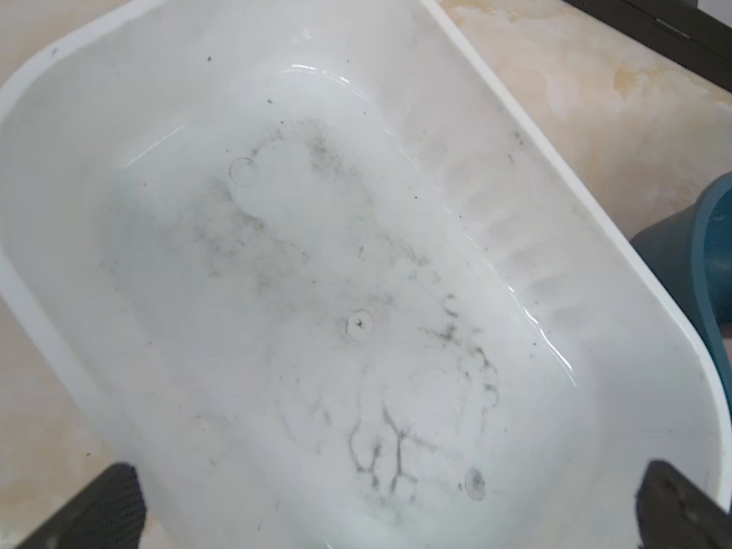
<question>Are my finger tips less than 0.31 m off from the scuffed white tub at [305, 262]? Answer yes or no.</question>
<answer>yes</answer>
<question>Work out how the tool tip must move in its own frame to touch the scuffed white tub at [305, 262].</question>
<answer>0.037 m left, then 0.029 m down, then 0.120 m forward</answer>
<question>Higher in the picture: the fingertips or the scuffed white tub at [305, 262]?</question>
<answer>the scuffed white tub at [305, 262]</answer>
